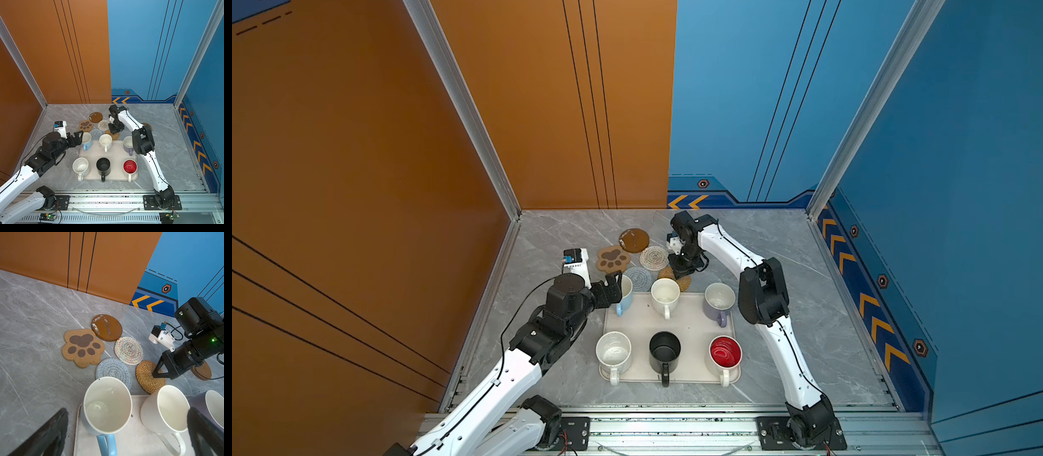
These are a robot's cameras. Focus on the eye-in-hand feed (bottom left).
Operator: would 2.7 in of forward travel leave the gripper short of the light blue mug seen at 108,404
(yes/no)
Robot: Yes.
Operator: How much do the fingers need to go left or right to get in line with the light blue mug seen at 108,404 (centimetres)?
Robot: 4.1 cm left.
